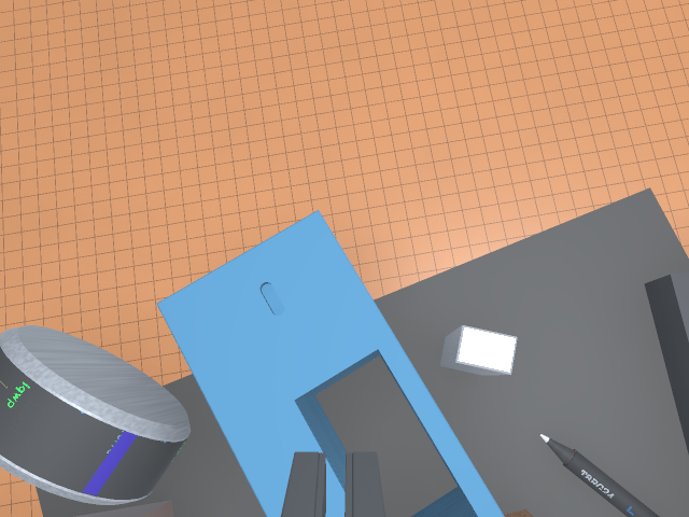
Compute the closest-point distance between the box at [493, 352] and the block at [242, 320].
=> ~0.6 in
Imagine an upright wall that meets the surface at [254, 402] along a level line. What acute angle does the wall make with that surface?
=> ~90°
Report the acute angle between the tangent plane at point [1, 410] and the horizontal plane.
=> ~9°
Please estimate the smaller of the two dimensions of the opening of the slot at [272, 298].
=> ~0.2 in
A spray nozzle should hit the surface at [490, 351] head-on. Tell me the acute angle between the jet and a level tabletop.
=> ~90°
